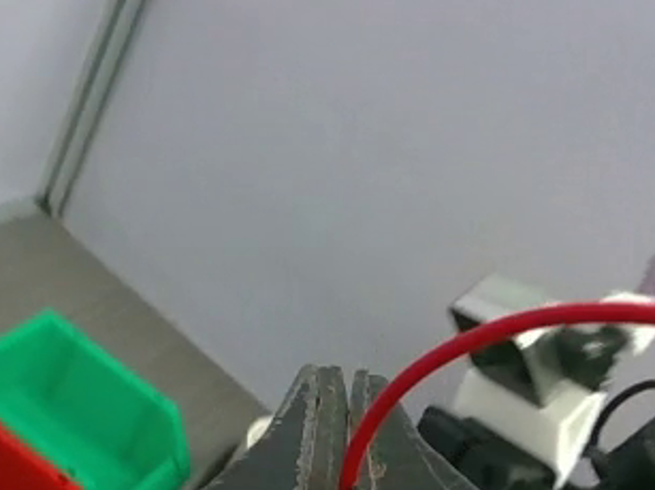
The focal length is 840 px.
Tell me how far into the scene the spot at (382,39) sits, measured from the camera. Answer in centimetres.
~76.4 centimetres
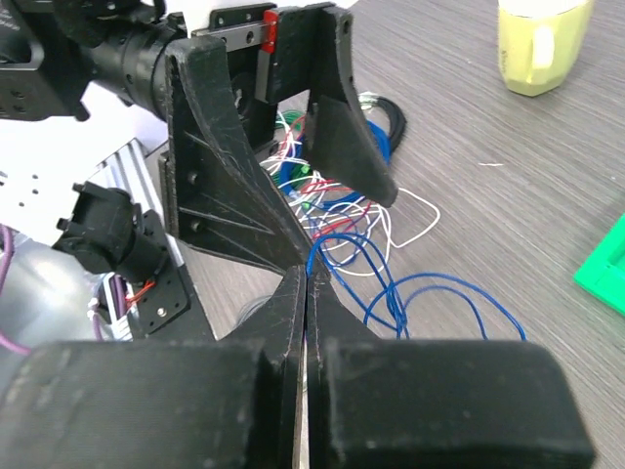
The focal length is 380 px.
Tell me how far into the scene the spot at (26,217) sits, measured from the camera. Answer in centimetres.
~38.1 centimetres
